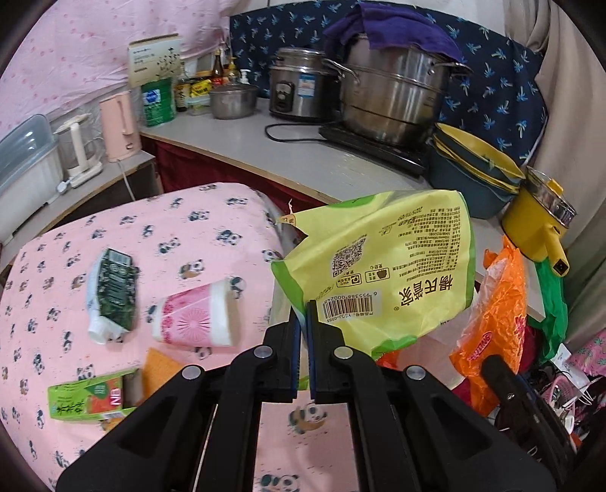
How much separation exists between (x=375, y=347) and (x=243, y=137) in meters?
0.589

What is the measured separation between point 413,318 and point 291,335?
96 mm

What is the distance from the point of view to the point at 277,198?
0.483 metres

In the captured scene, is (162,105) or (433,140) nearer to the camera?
(433,140)

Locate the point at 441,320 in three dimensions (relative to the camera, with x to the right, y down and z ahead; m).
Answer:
(0.100, 0.055, 0.143)

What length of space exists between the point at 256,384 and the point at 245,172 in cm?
47.2

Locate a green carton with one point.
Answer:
(90,396)

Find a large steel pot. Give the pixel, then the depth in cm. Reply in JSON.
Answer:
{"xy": [393, 97], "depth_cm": 41.1}

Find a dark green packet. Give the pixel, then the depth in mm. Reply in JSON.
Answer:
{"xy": [116, 288], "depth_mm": 215}

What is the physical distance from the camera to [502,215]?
444 mm

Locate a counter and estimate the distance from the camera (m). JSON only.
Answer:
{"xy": [265, 150], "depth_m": 0.501}

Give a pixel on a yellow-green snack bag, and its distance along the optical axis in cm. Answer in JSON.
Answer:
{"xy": [381, 260], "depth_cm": 13.3}

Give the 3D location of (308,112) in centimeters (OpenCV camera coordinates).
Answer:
(1.5, -42.9, 66.5)

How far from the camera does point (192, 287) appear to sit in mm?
268

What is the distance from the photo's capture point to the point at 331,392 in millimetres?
65

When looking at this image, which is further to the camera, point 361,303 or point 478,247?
point 478,247

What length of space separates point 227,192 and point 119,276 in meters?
0.249

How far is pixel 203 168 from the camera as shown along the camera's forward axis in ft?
1.982

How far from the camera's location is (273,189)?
1.522ft

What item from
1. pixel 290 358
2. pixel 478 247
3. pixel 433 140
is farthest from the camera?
pixel 433 140

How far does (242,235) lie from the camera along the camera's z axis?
33.2 cm

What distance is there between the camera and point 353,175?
1.475 ft

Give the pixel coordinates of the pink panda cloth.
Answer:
[57, 284]
